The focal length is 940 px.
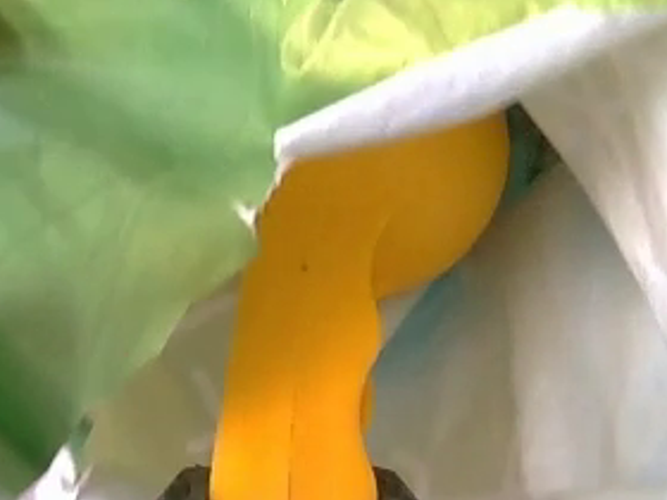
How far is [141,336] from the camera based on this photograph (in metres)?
0.114

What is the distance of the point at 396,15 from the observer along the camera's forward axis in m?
0.125

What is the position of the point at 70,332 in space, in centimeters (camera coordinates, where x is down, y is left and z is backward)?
(1.0, 3.2, -11.4)

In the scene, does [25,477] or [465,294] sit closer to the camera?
[25,477]

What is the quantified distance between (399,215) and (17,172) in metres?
0.061

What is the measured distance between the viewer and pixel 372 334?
13.6 cm

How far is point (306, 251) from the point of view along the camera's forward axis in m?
0.147

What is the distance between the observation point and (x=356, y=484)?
0.387 ft

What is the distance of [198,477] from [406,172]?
0.061 m

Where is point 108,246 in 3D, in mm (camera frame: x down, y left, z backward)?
(0, 28, -117)

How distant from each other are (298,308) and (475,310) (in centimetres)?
4.9

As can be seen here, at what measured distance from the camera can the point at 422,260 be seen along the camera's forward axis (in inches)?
6.33

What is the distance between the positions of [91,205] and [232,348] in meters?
0.030

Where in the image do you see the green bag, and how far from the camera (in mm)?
(15, 144), 131 mm

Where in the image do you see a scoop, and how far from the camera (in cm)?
[301,382], 13.1 cm

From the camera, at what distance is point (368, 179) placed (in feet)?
0.510

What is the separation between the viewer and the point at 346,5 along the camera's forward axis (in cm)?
12.9
